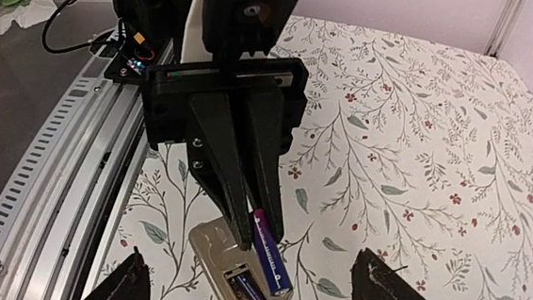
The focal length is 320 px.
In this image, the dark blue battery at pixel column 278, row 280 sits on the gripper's right.
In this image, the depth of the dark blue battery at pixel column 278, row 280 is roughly five inches.
